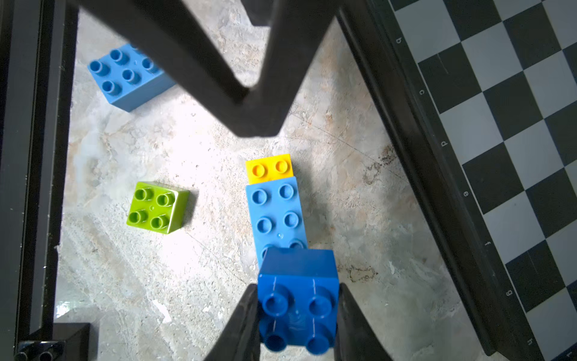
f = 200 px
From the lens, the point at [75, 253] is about 6.6 inches away.
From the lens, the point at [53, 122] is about 6.5 inches away.
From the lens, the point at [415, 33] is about 5.9 inches away.
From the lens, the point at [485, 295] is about 6.5 inches away.
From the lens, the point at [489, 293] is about 6.2 inches away.
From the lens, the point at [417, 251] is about 7.4 inches away.
